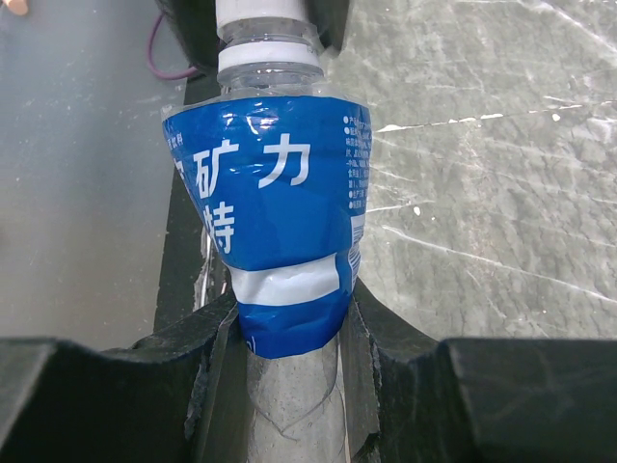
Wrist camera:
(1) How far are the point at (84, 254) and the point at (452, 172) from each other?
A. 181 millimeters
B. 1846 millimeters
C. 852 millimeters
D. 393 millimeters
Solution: D
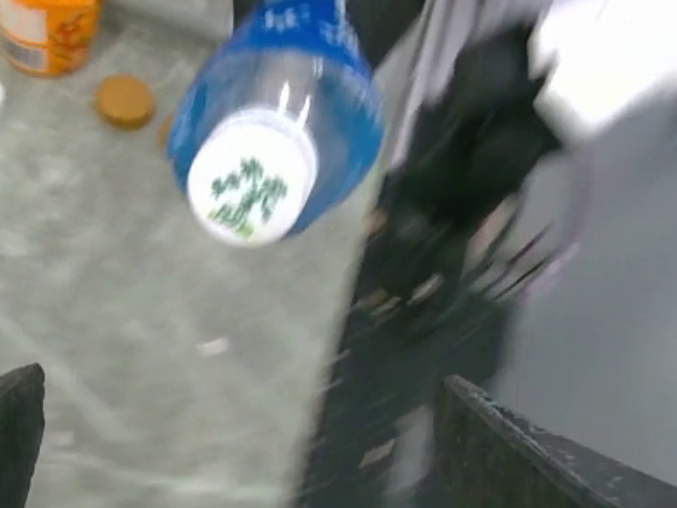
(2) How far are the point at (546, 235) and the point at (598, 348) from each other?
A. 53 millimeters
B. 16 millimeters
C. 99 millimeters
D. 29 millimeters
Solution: C
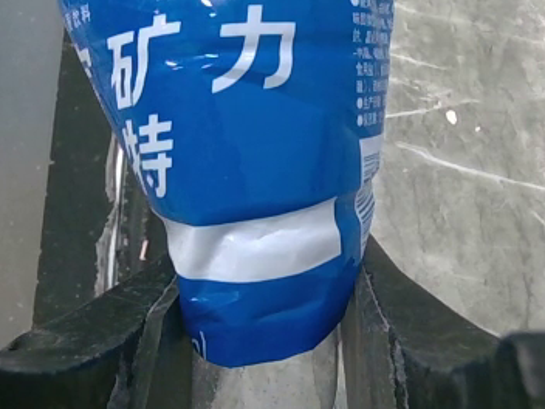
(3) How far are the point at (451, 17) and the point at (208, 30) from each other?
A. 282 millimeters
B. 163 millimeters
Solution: A
